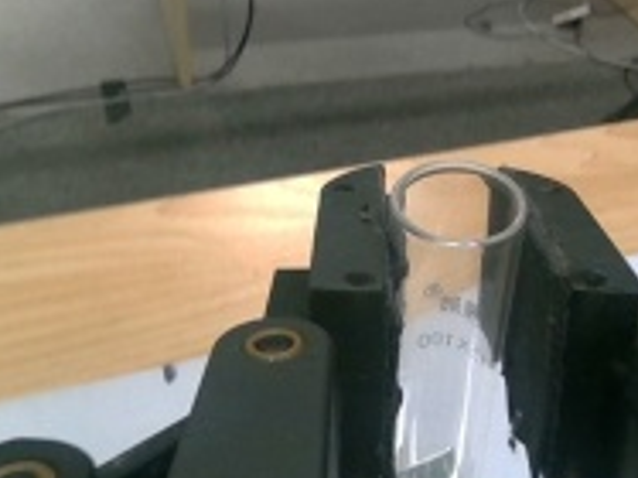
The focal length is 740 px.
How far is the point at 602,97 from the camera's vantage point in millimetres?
1593

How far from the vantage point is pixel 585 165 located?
36.4 centimetres

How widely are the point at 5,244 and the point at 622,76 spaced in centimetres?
162.4

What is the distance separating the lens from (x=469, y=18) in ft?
5.934

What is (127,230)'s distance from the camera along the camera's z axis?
0.321 meters

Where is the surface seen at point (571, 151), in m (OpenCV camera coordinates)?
(0.130, -0.045, 0.371)

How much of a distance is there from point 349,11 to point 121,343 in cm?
163.7

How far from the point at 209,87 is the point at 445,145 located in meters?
0.503

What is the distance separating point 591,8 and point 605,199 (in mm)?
1734

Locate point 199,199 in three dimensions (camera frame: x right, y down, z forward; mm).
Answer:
(-53, -18, 336)

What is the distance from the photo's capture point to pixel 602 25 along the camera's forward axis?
71.43 inches

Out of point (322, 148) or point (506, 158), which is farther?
point (322, 148)

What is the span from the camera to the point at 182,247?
316 millimetres

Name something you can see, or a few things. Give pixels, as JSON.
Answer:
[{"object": "glass test tube", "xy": [448, 377]}]

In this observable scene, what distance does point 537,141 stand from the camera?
14.81 inches

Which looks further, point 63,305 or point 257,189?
point 257,189

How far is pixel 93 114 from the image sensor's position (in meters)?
1.471

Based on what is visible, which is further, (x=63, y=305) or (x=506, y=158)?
(x=506, y=158)
